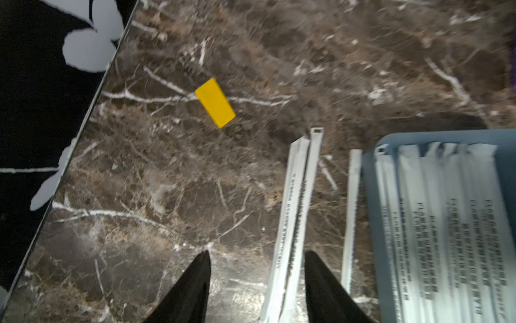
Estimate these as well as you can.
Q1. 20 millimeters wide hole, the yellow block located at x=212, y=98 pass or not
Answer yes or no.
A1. No.

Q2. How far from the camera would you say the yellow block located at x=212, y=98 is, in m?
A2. 0.236

